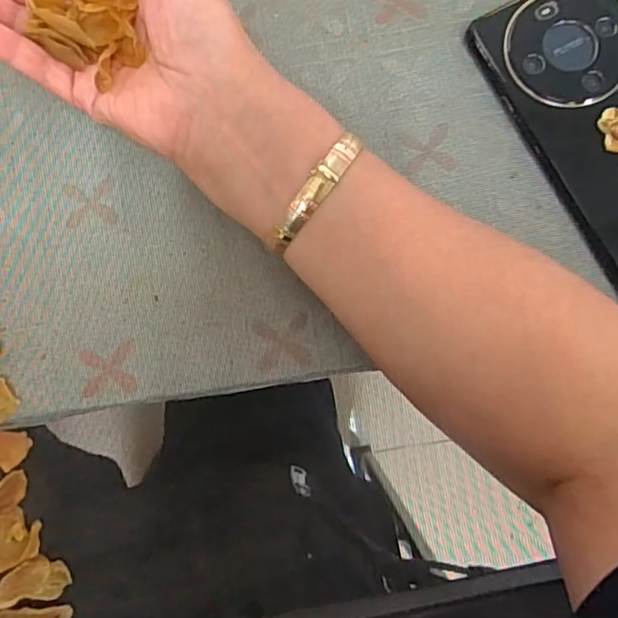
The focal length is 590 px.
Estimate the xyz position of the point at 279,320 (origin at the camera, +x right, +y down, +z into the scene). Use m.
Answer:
(-0.016, 0.004, 0.293)

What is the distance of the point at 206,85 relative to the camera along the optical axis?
0.756 feet

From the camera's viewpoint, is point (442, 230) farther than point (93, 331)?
No

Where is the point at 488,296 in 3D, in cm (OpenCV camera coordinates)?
(6.9, -0.6, 23.5)

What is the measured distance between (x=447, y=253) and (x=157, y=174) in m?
0.149

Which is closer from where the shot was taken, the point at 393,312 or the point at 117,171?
the point at 393,312

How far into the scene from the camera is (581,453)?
24.2cm

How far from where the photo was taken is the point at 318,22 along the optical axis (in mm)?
299

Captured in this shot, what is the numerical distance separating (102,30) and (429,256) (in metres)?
0.178

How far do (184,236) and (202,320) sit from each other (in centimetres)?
4.4

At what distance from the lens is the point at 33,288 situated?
28.7 centimetres

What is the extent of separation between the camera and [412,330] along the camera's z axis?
0.244 metres

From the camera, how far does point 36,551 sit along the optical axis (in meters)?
0.282

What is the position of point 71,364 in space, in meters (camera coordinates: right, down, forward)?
(-0.118, 0.026, 0.285)

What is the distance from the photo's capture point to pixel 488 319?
23.4cm

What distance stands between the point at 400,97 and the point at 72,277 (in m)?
0.192

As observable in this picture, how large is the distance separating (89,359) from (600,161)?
26.7 cm

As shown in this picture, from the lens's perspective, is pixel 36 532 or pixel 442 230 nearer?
pixel 442 230

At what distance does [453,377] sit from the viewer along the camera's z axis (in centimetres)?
24.4

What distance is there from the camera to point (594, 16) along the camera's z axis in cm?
29.0

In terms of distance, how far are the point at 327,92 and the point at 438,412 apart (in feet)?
0.550
